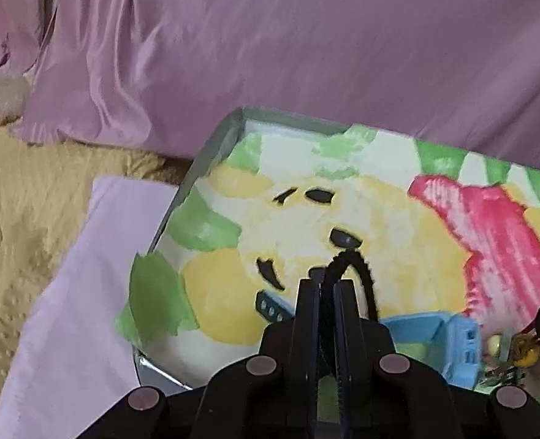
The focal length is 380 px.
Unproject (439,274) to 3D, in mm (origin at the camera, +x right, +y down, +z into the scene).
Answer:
(117, 40, 242)

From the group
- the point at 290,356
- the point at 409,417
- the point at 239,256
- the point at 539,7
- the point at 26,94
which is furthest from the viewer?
the point at 26,94

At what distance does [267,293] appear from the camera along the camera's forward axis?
18.6cm

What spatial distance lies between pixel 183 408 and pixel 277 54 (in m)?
0.864

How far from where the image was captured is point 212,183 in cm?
25.8

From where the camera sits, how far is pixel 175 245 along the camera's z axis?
0.194m

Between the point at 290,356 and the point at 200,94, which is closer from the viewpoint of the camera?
the point at 290,356

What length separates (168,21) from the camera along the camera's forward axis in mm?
739

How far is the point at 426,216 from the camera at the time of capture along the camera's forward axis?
29.0 cm

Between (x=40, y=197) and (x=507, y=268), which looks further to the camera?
(x=40, y=197)

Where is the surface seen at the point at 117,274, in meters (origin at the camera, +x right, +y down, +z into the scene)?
(-0.088, 0.032, 0.202)

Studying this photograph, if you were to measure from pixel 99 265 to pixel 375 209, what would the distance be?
203mm

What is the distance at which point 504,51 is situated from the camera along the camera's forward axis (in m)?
0.793

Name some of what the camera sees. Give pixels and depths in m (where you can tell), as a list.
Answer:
- black hair tie (353,263)
- tray (206,152): 0.259 m

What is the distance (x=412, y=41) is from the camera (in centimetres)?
81.3

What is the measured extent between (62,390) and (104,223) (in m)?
0.115

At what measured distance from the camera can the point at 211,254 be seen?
0.703 ft

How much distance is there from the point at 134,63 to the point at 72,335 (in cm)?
67.4
